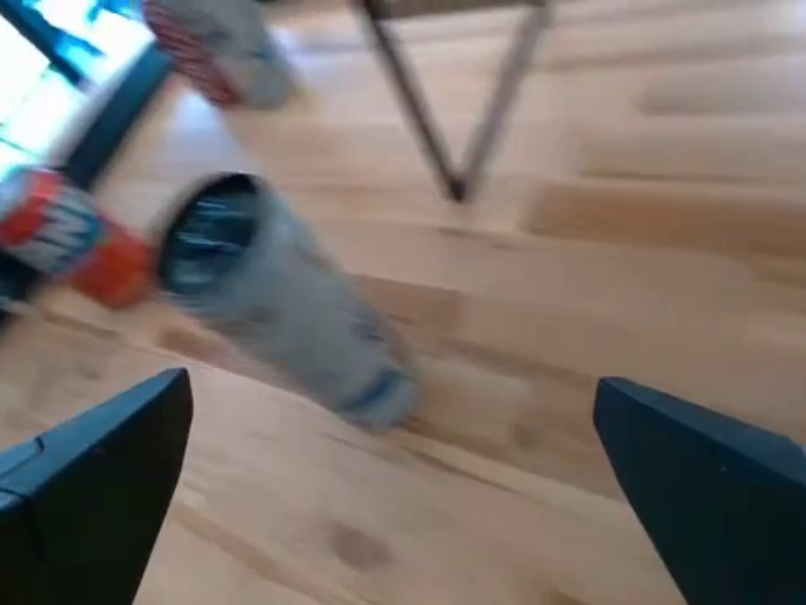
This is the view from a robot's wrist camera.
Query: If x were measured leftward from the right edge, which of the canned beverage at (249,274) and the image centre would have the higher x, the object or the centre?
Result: The object.
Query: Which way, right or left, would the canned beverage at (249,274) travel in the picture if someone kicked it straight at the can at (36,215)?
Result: Left.
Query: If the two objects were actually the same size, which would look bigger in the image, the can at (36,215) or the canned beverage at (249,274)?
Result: The canned beverage.
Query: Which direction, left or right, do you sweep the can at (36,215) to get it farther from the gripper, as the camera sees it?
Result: Left.
